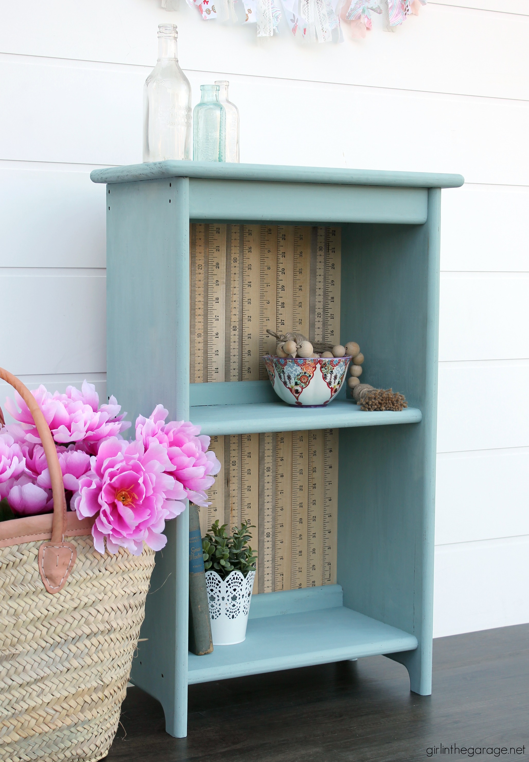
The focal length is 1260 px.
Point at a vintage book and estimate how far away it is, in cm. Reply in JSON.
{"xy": [198, 591], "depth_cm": 177.2}
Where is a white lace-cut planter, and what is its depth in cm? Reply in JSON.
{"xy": [229, 606], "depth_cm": 182.2}
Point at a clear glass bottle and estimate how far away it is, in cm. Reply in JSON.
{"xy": [166, 104], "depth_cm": 175.7}
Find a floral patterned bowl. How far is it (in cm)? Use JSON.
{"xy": [307, 379], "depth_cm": 185.2}
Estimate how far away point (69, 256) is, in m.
1.855
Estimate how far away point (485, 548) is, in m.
2.191
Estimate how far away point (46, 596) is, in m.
1.515
